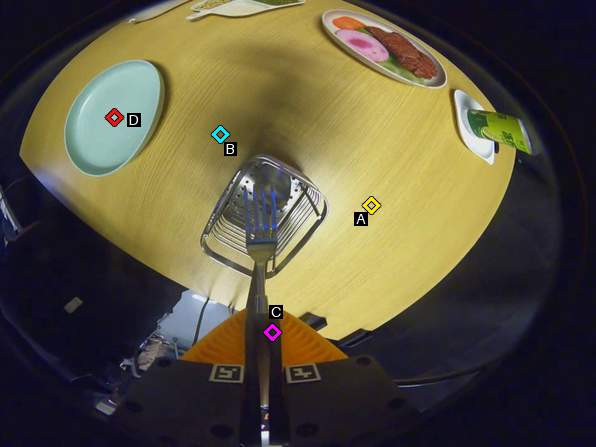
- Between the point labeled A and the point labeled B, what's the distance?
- 20.6 cm
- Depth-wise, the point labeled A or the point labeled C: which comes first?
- the point labeled C
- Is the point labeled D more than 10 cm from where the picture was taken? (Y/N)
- Y
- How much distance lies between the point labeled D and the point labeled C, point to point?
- 34.6 cm
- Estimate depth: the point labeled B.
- 19.9 cm
